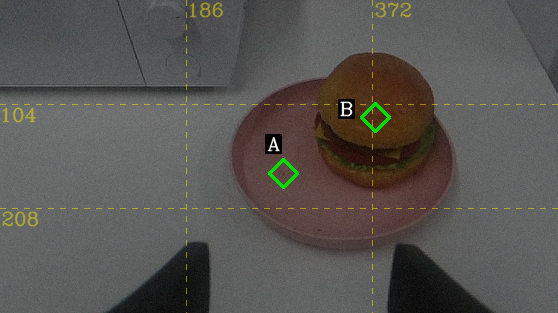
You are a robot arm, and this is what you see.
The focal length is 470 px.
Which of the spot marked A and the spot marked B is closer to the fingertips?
The spot marked B.
